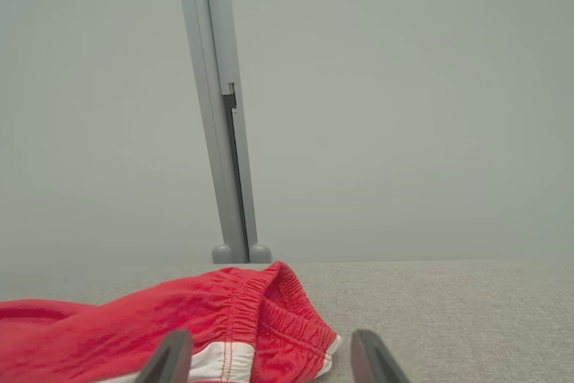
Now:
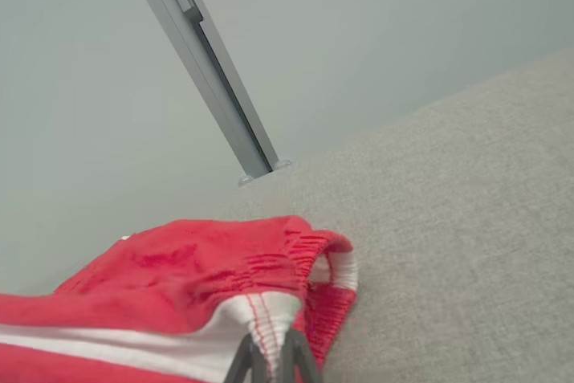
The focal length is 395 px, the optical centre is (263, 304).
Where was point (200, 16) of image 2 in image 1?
[234, 104]
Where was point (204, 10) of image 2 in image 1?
[239, 100]
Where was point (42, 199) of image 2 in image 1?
[19, 192]
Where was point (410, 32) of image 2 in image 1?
[399, 189]
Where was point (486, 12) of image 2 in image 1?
[461, 197]
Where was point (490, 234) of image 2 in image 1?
out of view
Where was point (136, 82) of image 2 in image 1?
[156, 131]
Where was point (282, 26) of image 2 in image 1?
[300, 142]
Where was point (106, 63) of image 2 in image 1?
[136, 105]
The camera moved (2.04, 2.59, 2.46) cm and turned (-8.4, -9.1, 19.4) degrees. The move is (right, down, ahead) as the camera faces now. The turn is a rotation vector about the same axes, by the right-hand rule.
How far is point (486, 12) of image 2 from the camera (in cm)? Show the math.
Same point in image 1: (461, 197)
Lens distortion: too large to triangulate
Depth: about 51.9 cm
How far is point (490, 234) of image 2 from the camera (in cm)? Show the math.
Same point in image 1: out of view, so can't triangulate
Depth: about 18.9 cm
